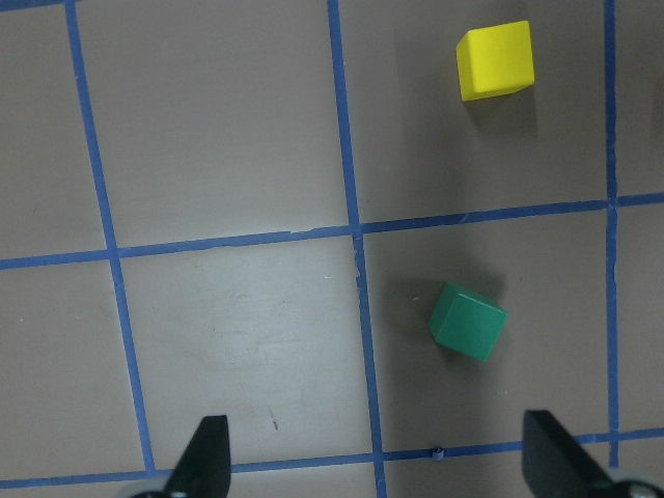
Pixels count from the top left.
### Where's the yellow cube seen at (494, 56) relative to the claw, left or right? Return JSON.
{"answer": "right"}

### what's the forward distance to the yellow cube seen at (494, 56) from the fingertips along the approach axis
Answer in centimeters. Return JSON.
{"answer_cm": 25.1}

